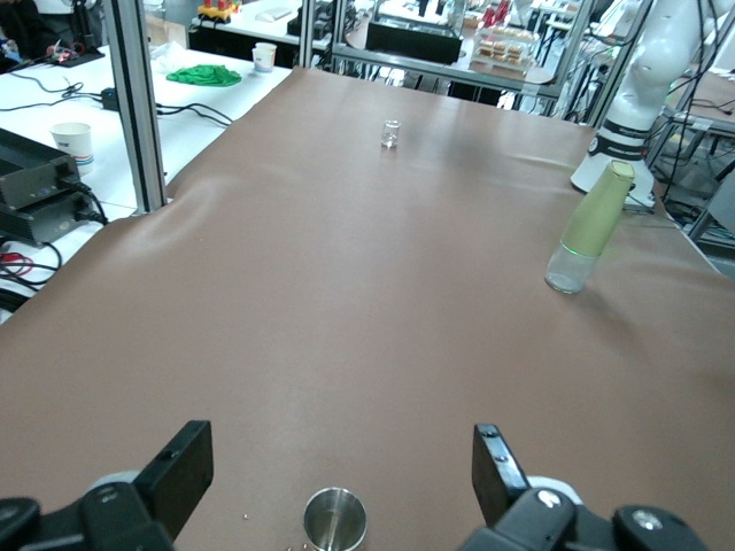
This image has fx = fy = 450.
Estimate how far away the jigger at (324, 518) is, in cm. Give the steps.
Physical size ≈ 4.6 cm
Edge pixels: (303, 518), (365, 518)
Apparent size = 365 - 303 = 62 px
Depth = focal length * physical size / apparent size = 450 * 4.6 / 62 = 33.4 cm
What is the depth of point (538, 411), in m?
0.587
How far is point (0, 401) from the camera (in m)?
0.478
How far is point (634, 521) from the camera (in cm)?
9.5
